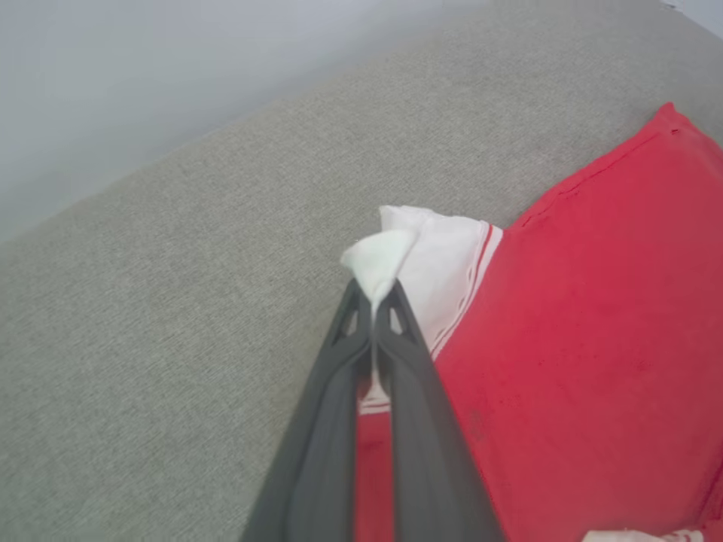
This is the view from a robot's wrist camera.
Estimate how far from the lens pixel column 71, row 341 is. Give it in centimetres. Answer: 24.1
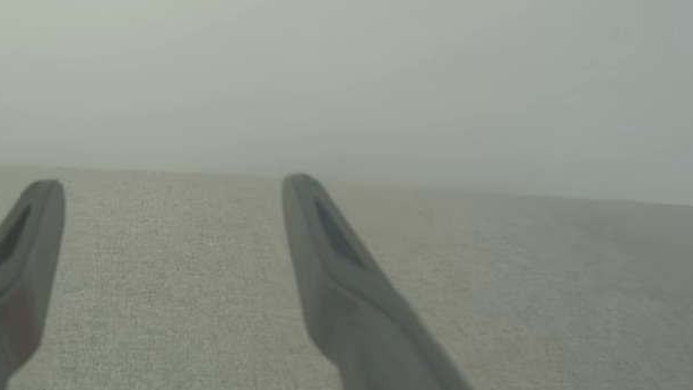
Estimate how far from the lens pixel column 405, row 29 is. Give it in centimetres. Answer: 66.8
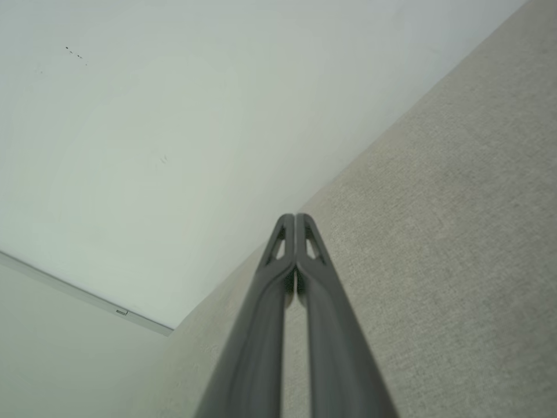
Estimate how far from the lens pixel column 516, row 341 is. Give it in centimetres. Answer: 14.1
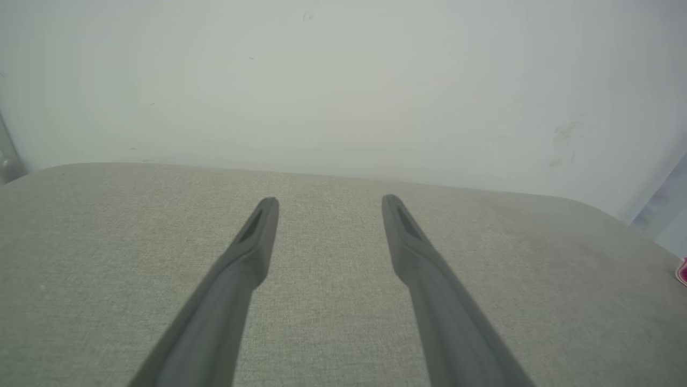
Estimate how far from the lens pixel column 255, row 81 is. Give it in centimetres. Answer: 56.5
